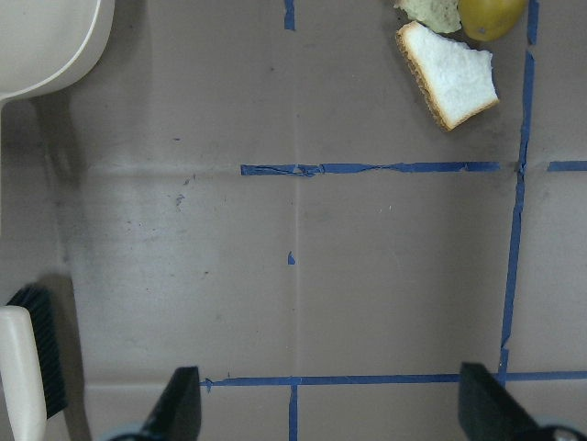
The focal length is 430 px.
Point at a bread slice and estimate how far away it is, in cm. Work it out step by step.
Location: (451, 73)
Edge pixels: (417, 82), (481, 50)
Apparent size = √((481 − 417)² + (82 − 50)²) = 72 px
Actual size ≈ 6.5 cm
Depth = focal length × actual size / apparent size = 430 × 6.5 / 72 = 38.8 cm
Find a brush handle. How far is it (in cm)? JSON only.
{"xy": [19, 357], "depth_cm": 41.8}
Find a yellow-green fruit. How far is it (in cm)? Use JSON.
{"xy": [486, 18], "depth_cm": 36.7}
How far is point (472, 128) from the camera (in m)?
0.435
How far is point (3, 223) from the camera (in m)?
0.450
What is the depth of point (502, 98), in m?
0.430
